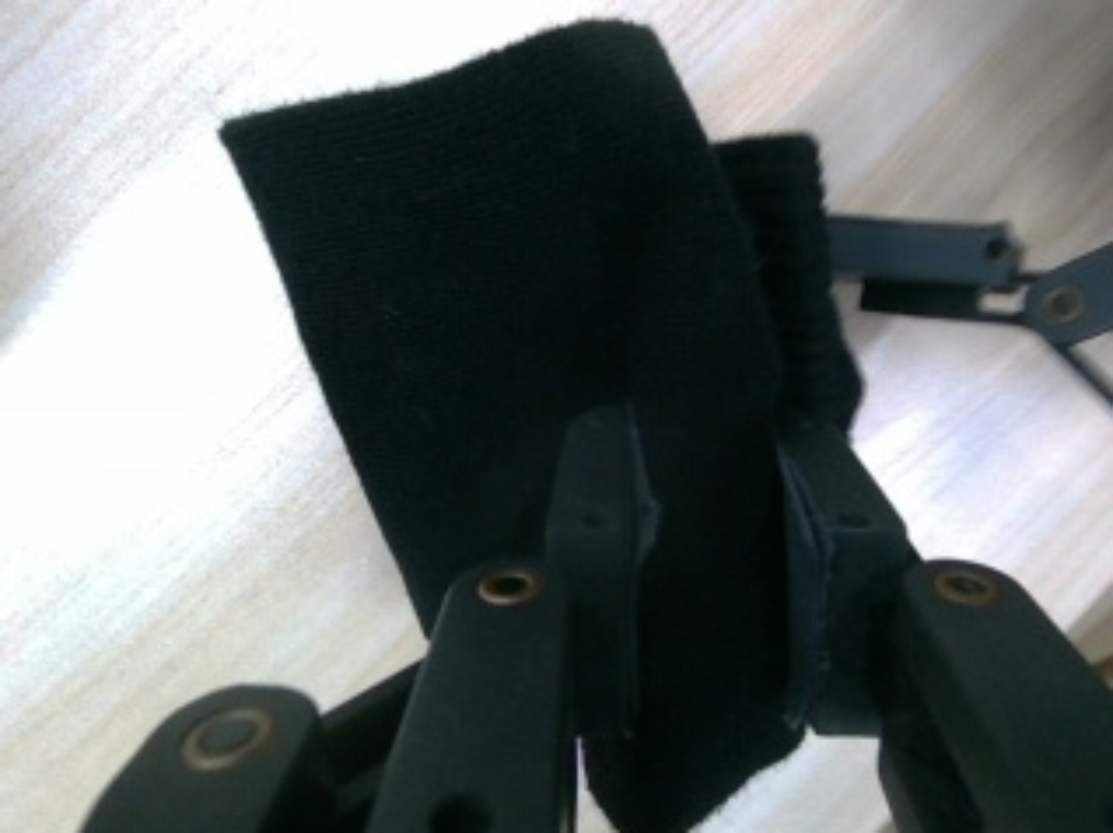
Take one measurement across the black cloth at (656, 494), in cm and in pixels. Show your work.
True size ≈ 8.8 cm
Endpoints: (485, 56), (762, 763)
Size in the image = √((762 − 485)² + (763 − 56)²) = 759 px
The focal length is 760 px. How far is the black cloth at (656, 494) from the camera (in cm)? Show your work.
Distance from the camera = focal length × true size ÷ size in the image = 760 × 8.8 ÷ 759 = 8.8 cm
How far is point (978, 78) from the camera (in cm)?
14.5
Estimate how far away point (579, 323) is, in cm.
9.0
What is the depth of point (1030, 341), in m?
0.16
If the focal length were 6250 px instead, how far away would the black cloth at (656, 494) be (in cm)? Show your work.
Distance from the camera = focal length × true size ÷ size in the image = 6250 × 8.8 ÷ 759 = 72.5 cm
